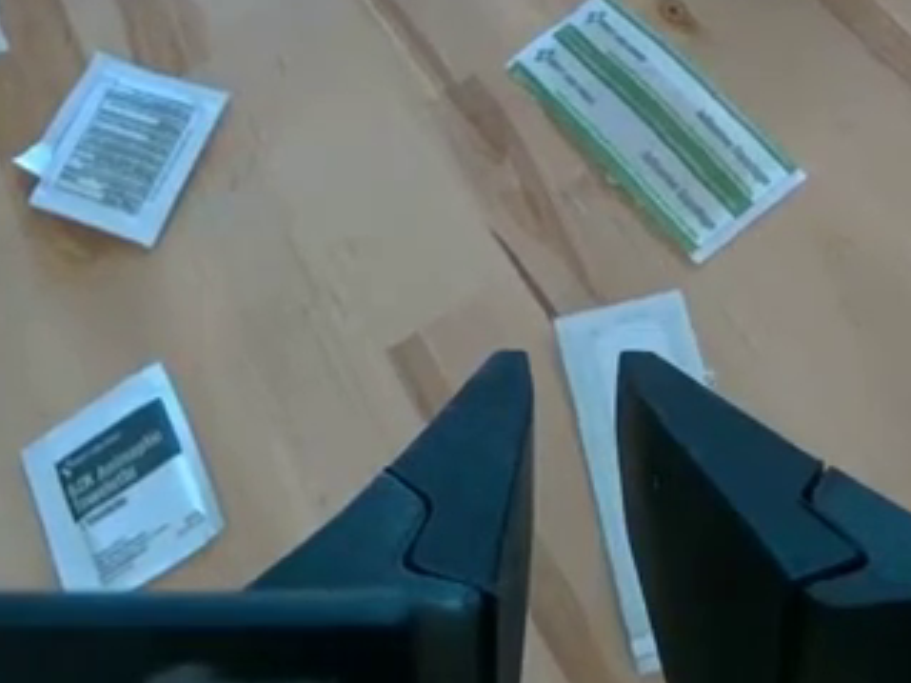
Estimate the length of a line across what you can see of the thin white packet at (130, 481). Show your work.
Real span ≈ 5.0 cm
Edges: (42, 517), (198, 455)
Span in pixels = sqrt((198 - 42)^2 + (517 - 455)^2) = 168 px
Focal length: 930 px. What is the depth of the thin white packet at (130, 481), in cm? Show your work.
Depth = focal length * real span / span in pixels = 930 * 5.0 / 168 = 27.7 cm
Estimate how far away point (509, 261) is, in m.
0.264
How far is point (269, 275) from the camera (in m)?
0.278
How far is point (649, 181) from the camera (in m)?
0.264
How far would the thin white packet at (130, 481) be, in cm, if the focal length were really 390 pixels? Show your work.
Depth = focal length * real span / span in pixels = 390 * 5.0 / 168 = 11.6 cm
